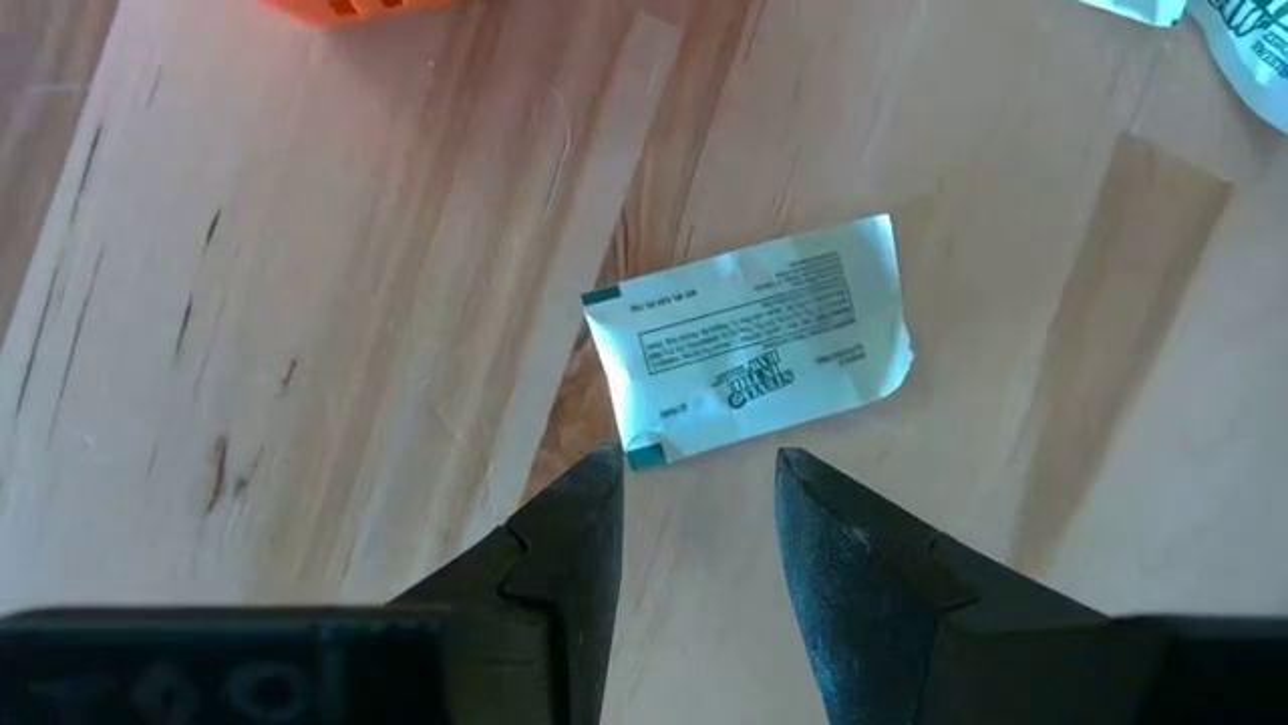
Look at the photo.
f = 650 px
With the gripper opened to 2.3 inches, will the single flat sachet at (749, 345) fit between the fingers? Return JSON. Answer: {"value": true}
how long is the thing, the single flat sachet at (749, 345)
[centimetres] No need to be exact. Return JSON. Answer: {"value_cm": 6}
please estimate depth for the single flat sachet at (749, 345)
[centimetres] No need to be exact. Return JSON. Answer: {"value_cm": 12}
